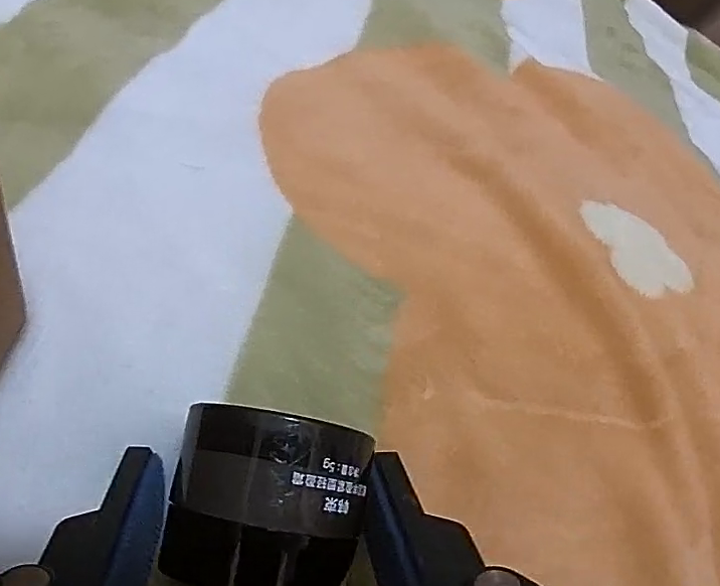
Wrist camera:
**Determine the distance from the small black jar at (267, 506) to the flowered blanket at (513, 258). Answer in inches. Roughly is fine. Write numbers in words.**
Four inches

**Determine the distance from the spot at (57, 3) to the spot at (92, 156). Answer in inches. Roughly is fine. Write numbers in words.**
Five inches

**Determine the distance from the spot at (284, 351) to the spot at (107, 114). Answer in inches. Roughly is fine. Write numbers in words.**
Four inches

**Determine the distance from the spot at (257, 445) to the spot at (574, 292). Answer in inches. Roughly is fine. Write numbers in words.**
Four inches

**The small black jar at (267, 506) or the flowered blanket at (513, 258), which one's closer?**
The small black jar

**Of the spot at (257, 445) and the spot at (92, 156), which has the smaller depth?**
The spot at (257, 445)

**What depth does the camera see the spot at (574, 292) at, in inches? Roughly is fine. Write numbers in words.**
Seven inches

